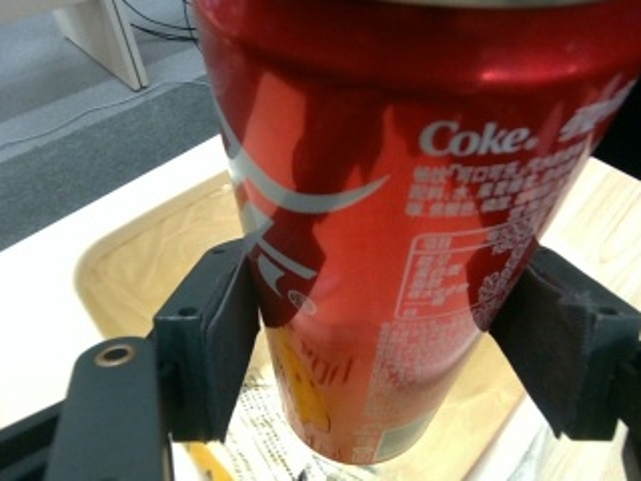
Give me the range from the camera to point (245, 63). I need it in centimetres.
Roughly 4.7cm
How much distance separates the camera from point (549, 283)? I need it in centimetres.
Roughly 7.8cm
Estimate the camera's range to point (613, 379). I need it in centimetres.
Roughly 6.8cm
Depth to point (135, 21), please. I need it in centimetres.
Roughly 193.7cm
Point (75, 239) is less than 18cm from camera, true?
No
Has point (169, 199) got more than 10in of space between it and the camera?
No
